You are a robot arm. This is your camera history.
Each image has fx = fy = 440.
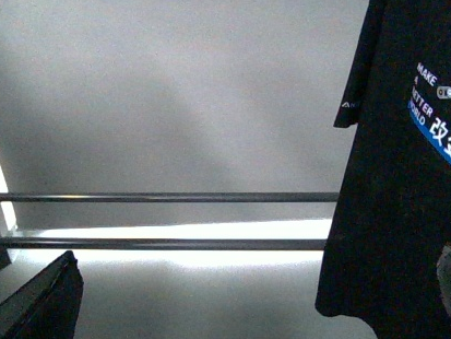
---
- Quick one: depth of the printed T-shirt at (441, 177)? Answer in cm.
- 56.7 cm
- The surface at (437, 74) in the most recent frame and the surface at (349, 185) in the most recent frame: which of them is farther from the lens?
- the surface at (349, 185) in the most recent frame
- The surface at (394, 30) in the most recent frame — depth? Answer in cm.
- 63.0 cm
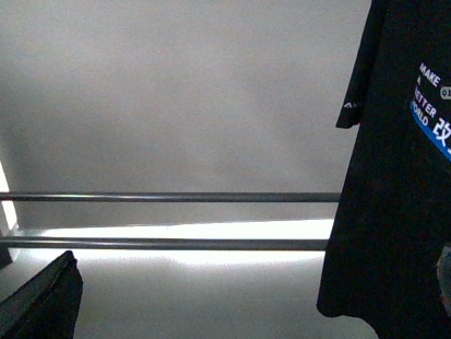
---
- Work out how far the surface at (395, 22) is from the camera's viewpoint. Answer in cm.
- 64.7 cm
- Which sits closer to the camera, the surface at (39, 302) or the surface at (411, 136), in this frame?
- the surface at (39, 302)
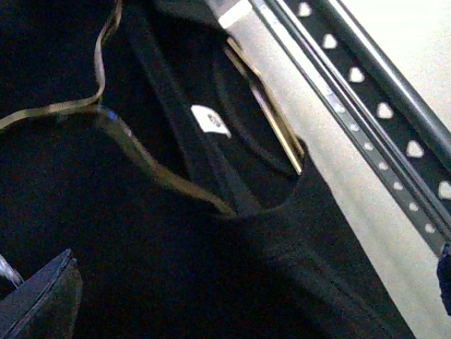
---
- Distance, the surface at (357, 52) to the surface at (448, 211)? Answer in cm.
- 18.8 cm
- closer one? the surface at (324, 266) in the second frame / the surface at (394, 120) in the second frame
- the surface at (394, 120) in the second frame
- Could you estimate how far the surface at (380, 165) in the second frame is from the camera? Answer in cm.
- 69.9 cm
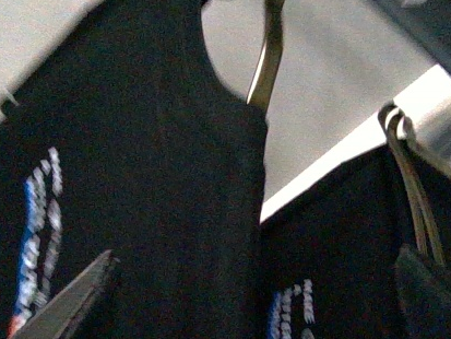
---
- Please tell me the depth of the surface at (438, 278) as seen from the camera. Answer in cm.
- 8.7 cm
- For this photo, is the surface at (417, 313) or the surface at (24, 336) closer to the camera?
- the surface at (24, 336)
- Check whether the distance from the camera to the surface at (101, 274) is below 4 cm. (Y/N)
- N
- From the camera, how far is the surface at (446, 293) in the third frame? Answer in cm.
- 9.9 cm
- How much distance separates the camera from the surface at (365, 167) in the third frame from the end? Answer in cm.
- 72.0 cm
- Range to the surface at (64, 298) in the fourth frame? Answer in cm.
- 8.0 cm
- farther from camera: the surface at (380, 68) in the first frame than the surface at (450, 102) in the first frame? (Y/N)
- Y
